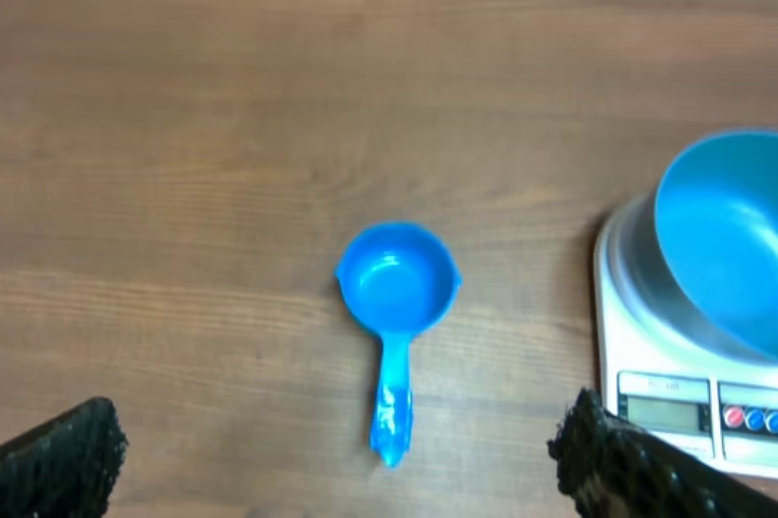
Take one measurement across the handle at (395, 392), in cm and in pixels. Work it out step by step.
Real span ≈ 8.5 cm
Edge pixels: (387, 465), (402, 336)
Span in pixels = √((402 − 387)² + (465 − 336)²) = 130 px
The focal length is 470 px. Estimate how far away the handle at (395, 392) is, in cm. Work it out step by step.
Depth = focal length × real span ÷ span in pixels = 470 × 8.5 ÷ 130 = 30.7 cm
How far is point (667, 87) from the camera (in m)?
0.470
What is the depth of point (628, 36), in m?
0.495
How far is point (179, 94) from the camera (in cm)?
47.0
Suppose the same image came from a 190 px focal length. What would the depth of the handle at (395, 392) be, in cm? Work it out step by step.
Depth = focal length × real span ÷ span in pixels = 190 × 8.5 ÷ 130 = 12.4 cm
